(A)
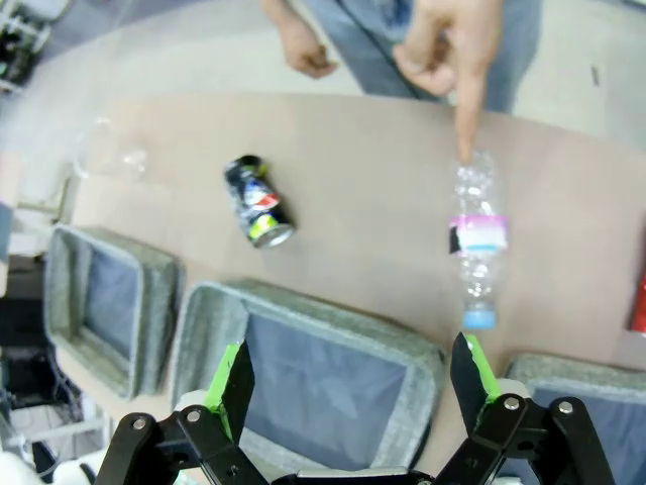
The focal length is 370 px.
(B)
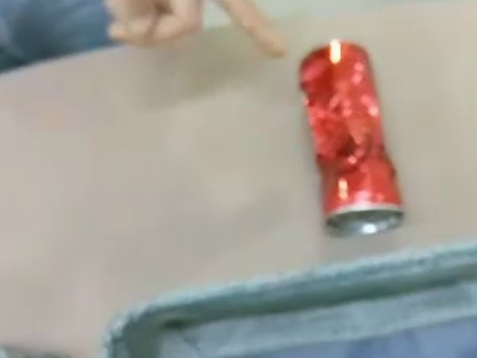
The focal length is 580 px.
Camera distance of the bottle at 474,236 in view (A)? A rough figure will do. About 31cm
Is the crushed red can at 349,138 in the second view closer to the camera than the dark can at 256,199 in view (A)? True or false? True
